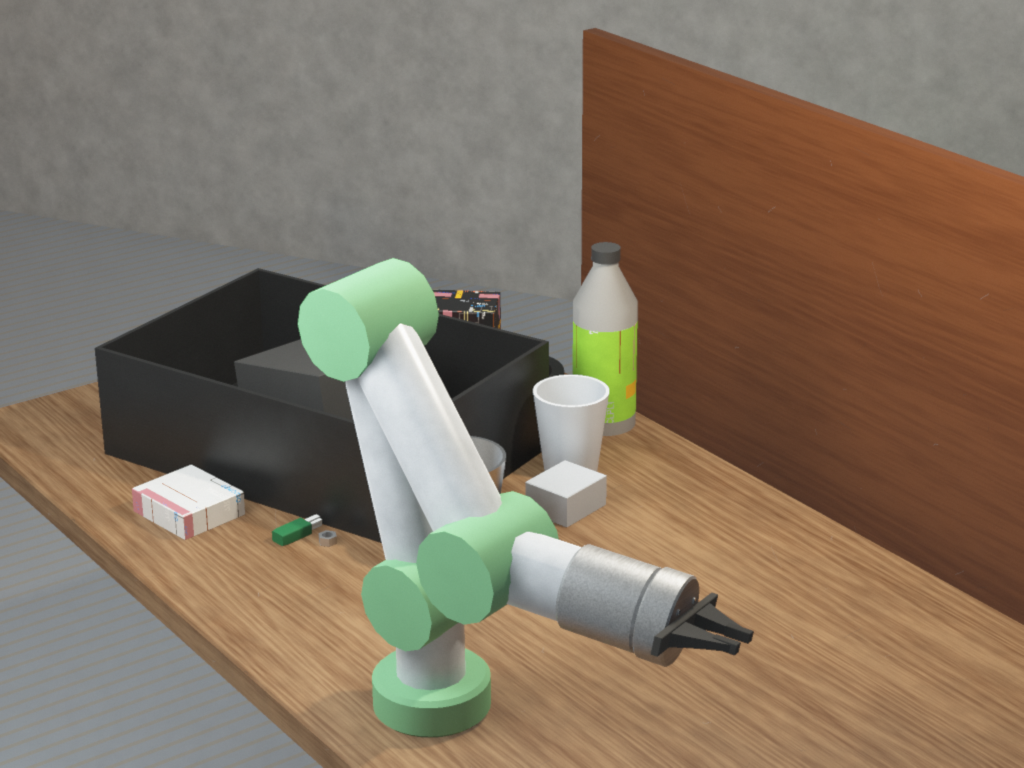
camera range to the surface at 142,326: 224 cm
the nut seen at 327,538 depth estimate: 205 cm
the box seen at 568,492 observed depth: 208 cm
direct distance the cup seen at 571,419–the box seen at 568,492: 8 cm
distance from camera to the surface at 401,437: 164 cm
